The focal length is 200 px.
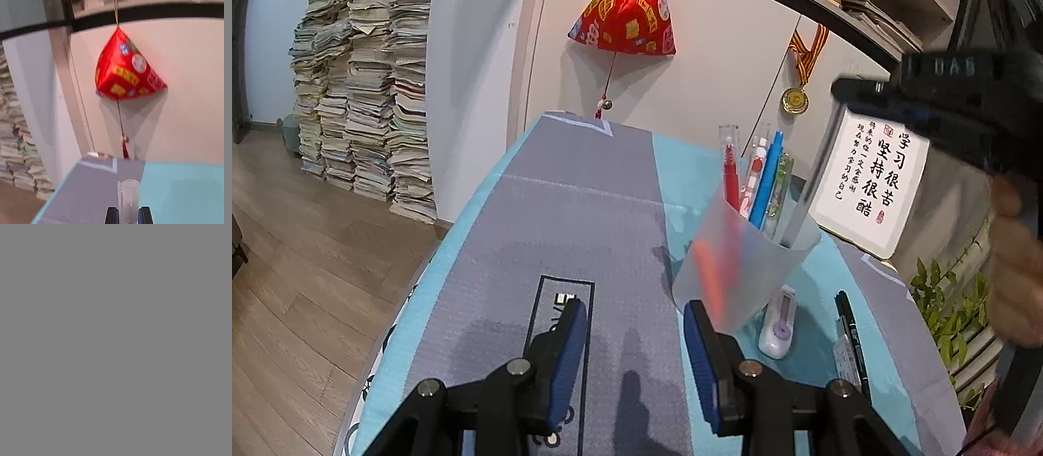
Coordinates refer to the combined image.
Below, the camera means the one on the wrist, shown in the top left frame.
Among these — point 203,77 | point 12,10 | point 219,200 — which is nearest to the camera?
point 219,200

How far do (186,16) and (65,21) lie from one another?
35.1cm

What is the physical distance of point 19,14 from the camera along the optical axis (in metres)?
0.571

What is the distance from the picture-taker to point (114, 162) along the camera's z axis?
18.23 inches

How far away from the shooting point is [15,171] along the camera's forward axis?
117.8cm

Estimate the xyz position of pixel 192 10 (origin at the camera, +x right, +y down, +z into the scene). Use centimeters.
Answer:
(20.3, -28.4, 46.9)

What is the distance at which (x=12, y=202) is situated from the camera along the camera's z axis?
111.1 centimetres

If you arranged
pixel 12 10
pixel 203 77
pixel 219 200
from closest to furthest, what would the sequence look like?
pixel 219 200
pixel 203 77
pixel 12 10

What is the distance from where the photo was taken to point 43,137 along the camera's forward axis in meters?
0.775

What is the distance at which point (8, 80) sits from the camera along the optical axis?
2.748 feet

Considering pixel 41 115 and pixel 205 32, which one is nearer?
pixel 205 32

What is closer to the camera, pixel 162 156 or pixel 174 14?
pixel 174 14

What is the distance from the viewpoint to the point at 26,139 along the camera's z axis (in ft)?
3.238

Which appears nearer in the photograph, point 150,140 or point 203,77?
point 203,77

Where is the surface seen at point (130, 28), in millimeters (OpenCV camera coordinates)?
(47, -237, 539)

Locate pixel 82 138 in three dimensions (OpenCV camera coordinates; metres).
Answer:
(-0.108, 0.094, 0.740)

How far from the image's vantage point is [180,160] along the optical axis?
0.647 m

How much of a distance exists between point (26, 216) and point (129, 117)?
2.829ft

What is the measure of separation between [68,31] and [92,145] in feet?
1.402

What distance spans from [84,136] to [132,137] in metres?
0.179

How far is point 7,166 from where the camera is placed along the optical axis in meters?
1.199

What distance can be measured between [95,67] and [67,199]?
40.5 centimetres

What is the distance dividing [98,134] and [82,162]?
0.259 meters
